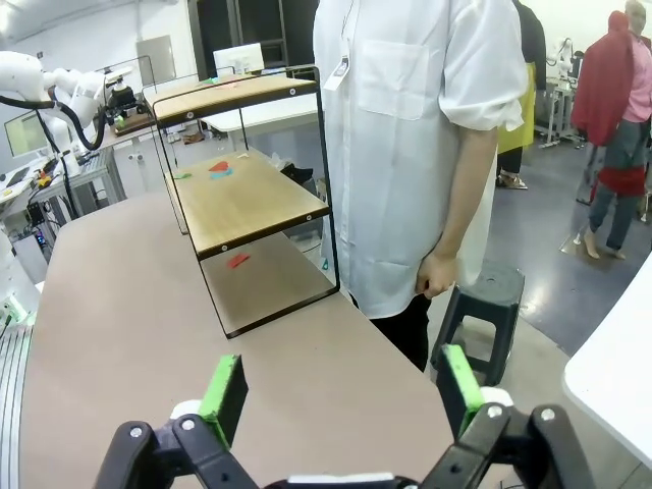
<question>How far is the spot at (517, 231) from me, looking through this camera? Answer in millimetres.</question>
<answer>2181</answer>
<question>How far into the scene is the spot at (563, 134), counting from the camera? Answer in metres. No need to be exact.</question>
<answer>3.68</answer>
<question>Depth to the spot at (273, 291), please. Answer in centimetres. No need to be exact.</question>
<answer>64</answer>
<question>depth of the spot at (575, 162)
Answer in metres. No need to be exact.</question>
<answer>3.14</answer>
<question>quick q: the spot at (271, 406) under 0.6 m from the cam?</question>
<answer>yes</answer>
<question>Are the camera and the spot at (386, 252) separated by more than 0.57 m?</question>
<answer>yes</answer>
